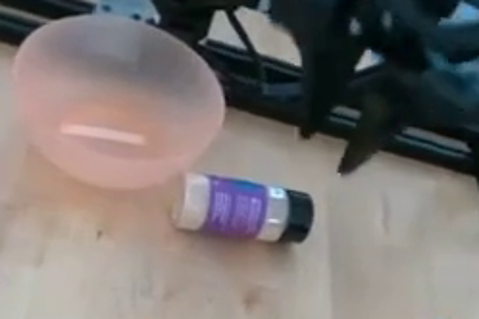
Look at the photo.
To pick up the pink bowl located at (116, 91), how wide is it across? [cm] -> 17.1 centimeters
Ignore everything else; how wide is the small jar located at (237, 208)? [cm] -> 4.5 centimeters
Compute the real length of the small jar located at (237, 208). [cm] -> 11.4 centimeters
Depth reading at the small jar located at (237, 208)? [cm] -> 50.2 centimeters
